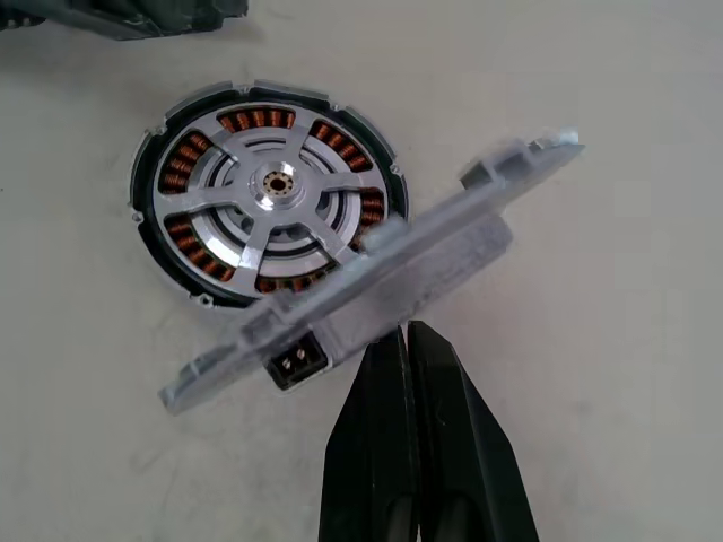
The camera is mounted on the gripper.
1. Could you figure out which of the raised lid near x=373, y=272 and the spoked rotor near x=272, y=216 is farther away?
the spoked rotor
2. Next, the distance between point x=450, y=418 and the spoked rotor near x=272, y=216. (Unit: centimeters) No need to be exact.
around 11 cm
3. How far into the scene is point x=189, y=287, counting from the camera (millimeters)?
around 152 mm
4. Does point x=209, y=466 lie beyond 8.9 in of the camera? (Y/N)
N
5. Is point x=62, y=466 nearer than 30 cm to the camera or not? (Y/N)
Y
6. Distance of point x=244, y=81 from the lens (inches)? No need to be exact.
around 8 in
